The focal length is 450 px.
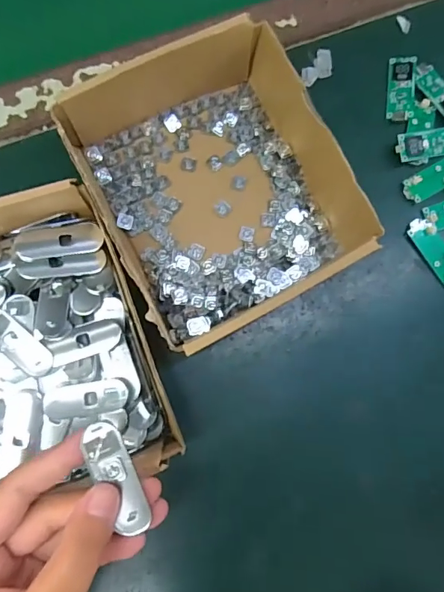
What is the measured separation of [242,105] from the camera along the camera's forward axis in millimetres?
316

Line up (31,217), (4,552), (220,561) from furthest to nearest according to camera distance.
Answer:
(220,561) → (31,217) → (4,552)

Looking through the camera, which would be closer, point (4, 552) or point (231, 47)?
point (4, 552)

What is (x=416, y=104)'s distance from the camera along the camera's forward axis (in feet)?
1.082

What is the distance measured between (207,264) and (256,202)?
5.6cm

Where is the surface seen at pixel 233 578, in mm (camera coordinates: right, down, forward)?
(8, 190, 299)

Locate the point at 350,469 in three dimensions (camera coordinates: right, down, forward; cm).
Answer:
(8.9, 11.9, 30.7)

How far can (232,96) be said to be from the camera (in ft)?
1.045

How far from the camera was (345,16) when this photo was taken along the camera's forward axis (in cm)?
34.1

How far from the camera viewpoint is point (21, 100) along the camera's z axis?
30.8 cm

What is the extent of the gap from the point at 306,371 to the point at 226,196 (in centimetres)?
13.2

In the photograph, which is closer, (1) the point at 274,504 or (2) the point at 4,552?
(2) the point at 4,552

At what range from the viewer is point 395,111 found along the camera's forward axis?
0.329 metres

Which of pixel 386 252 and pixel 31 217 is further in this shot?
pixel 386 252

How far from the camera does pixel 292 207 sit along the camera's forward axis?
30.6cm

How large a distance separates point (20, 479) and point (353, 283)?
233 millimetres

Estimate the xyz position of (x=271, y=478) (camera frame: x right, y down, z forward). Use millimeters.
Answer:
(34, 126, 309)

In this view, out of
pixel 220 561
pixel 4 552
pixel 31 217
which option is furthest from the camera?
pixel 220 561

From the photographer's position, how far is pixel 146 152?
12.11 inches

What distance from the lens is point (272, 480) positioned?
30.8 cm

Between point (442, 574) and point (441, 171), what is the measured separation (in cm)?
27.7

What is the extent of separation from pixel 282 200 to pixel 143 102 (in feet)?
0.377

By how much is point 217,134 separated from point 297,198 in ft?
0.236
